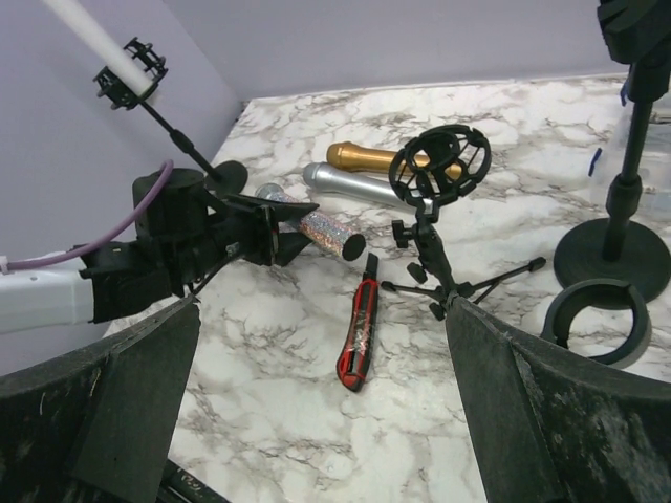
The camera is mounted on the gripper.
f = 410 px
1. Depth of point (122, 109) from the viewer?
Roughly 30.2 inches from the viewpoint.
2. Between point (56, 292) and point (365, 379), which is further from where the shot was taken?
I'd go with point (365, 379).
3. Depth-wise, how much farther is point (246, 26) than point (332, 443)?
My estimate is 12.0 inches.
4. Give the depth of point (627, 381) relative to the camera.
It's roughly 2.9 inches from the lens.
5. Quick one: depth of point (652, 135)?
I'd say 19.3 inches.
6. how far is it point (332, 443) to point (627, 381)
Around 18.1 inches.
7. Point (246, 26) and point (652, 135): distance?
About 27.4 inches, straight-line.
